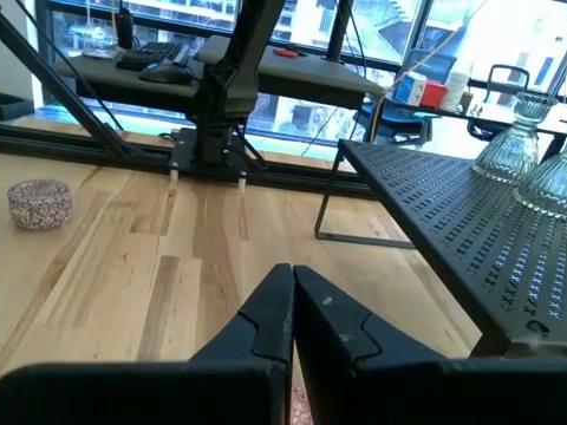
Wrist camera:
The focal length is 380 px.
Length of the straight line joining pixel column 151, row 281 and pixel column 440, row 142?
A. 2.1 m
B. 0.8 m
C. 1.3 m
D. 3.3 m
Answer: D
distance from camera to pixel column 495, row 84?
A. 5.0 m
B. 3.2 m
Answer: B
Assess if pixel column 151, row 281 is at a larger distance from the camera than pixel column 71, row 28.
A. No
B. Yes
Answer: A
Of the two, pixel column 365, row 227 and pixel column 440, row 142, which one is farther back?
A. pixel column 440, row 142
B. pixel column 365, row 227
Answer: A
Let me know how far beyond pixel column 36, row 339 pixel column 379, row 59 sits along the viewing direction.
A. 1.7 m
B. 2.9 m
Answer: B
How far does pixel column 71, row 28 sit from pixel column 495, row 84?
A. 1.6 m
B. 2.3 m
C. 3.3 m
D. 4.8 m
Answer: C
Let me check the distance from pixel column 36, row 339 to pixel column 379, row 59.
A. 3.3 m
B. 1.9 m
Answer: A
